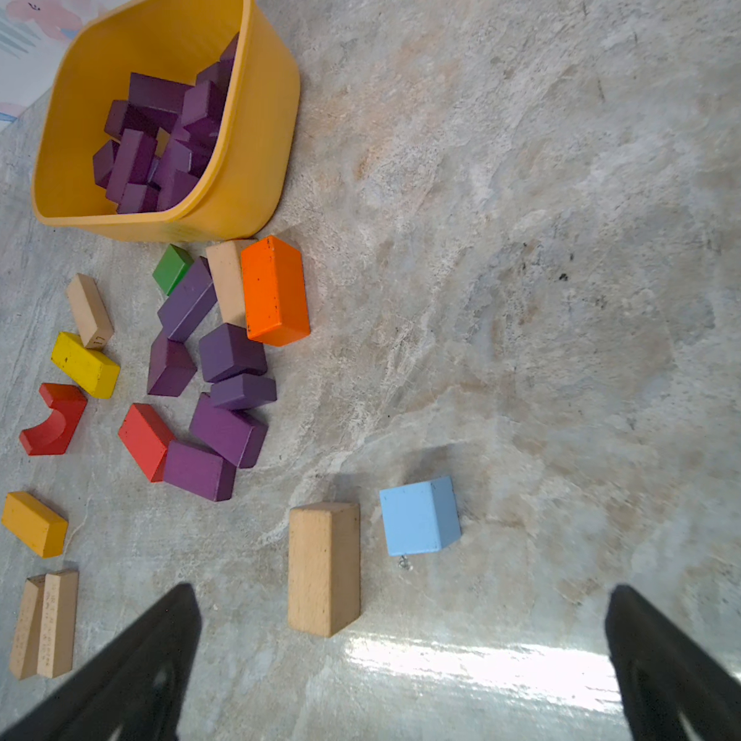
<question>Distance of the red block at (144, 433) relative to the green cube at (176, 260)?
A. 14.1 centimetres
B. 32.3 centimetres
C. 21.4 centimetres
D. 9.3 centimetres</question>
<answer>A.</answer>
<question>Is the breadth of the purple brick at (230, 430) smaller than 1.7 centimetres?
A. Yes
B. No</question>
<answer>B.</answer>
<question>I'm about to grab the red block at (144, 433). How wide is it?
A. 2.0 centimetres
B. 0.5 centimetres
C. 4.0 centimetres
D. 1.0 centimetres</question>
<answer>C.</answer>
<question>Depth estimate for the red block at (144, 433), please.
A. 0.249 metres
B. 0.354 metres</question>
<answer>B.</answer>
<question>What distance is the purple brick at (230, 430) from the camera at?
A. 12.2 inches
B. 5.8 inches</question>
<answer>A.</answer>
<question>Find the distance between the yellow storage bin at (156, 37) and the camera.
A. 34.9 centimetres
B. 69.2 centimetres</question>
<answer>A.</answer>
